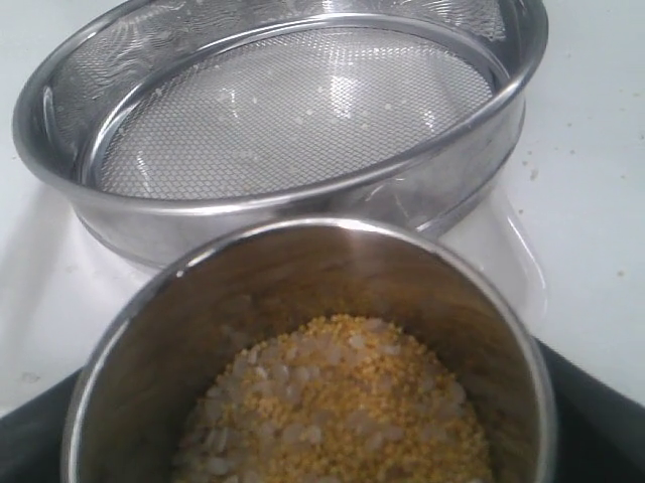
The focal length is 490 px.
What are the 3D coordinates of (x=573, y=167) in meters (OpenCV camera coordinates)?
(0.105, -0.021, 0.208)

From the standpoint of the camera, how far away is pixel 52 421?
0.068 metres

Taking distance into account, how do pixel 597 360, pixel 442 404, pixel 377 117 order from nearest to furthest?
pixel 442 404 → pixel 597 360 → pixel 377 117

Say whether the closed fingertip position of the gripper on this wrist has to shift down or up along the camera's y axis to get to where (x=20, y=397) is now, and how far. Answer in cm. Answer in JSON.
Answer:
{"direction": "down", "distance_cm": 2.4}

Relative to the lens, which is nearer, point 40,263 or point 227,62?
point 40,263

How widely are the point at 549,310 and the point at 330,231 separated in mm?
104

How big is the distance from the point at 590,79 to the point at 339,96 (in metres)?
0.126

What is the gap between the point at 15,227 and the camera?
0.214m

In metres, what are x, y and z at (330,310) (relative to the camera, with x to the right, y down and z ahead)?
(0.002, 0.020, 0.108)

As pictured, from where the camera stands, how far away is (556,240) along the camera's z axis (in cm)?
18.1

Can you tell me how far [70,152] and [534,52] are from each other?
18.8cm

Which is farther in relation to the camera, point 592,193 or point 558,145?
point 558,145

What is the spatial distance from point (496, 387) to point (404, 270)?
0.025 metres

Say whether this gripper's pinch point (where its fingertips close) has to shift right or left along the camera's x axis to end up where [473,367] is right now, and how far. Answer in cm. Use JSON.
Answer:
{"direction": "right", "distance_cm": 2.4}

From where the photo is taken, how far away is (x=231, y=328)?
100 mm

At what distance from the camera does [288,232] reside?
0.091 meters

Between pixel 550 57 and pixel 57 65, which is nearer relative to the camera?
pixel 57 65

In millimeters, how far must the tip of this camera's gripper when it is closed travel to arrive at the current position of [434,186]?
62

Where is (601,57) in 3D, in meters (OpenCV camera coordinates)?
(0.149, -0.085, 0.266)

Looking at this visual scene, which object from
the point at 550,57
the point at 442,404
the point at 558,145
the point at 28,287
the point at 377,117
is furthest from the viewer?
the point at 550,57

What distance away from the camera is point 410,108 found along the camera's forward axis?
0.239 meters

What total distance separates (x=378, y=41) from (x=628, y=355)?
199 millimetres

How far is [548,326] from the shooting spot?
0.157m

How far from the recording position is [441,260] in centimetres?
8.4

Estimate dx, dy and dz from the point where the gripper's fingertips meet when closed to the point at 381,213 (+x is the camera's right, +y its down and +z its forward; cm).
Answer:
(1.6, -3.3, 2.8)

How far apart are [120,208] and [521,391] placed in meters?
0.119

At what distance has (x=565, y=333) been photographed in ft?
0.508
